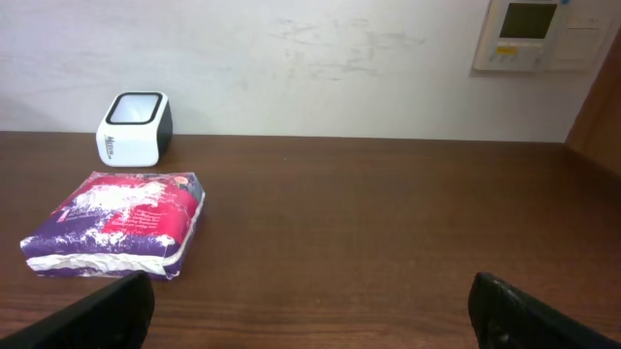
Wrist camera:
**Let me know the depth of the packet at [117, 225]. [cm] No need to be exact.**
28

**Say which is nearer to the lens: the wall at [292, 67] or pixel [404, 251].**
pixel [404, 251]

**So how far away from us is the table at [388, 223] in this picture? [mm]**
392

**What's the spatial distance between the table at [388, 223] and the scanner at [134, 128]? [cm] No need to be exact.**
39

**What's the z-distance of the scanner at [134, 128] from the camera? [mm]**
474

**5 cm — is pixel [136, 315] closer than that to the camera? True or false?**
false

